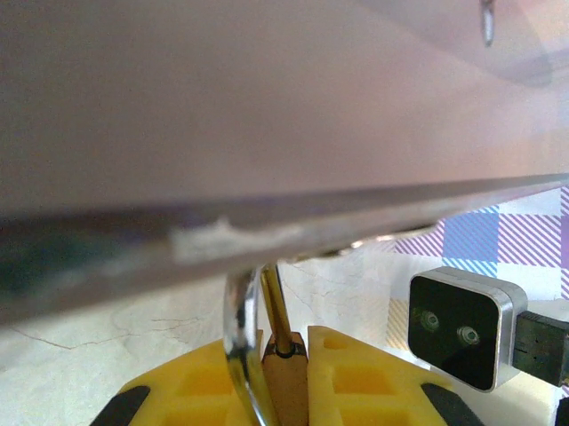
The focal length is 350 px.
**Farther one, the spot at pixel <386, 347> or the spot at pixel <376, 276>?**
The spot at pixel <386, 347>

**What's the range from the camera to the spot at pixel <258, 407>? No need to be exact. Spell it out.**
Seven centimetres

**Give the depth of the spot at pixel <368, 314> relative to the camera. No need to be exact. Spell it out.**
Forty-eight centimetres

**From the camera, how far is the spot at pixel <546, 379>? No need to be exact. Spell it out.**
Thirteen centimetres

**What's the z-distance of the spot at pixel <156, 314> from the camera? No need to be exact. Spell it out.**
Sixteen centimetres

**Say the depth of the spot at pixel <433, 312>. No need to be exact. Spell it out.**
Fifteen centimetres

